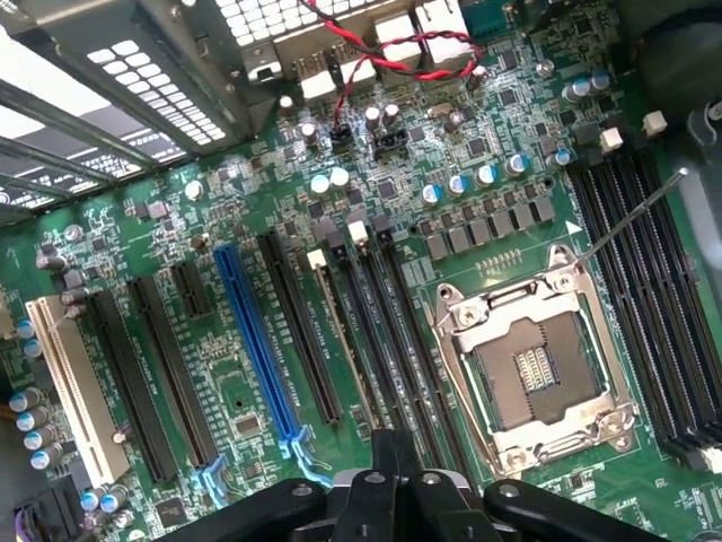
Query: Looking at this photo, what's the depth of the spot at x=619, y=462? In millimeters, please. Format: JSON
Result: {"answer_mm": 209}
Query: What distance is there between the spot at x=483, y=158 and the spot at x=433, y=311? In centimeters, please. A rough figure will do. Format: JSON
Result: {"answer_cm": 7}
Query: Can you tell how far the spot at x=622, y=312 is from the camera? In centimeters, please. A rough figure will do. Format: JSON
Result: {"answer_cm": 20}
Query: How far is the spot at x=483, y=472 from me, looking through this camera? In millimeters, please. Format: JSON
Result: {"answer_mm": 207}
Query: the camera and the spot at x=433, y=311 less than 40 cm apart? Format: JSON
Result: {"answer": true}
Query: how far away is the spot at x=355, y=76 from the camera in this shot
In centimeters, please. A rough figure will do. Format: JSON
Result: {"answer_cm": 19}
